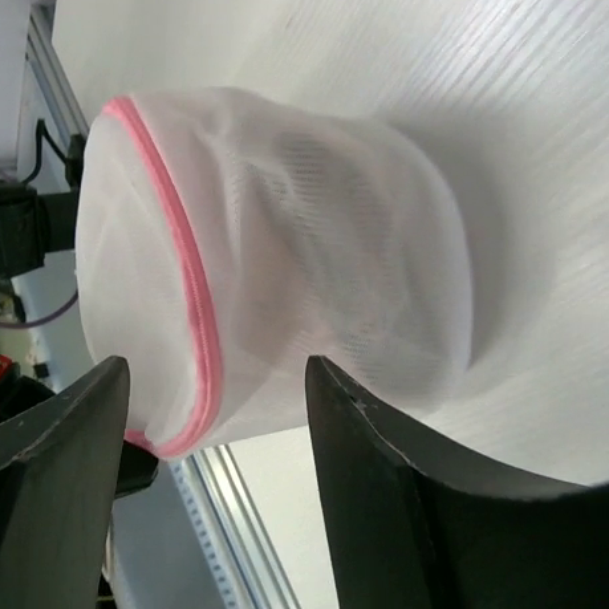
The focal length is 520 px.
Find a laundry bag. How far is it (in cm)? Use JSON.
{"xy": [258, 234], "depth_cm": 16.3}
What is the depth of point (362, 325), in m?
0.184
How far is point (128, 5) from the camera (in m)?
0.437
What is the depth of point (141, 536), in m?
0.675
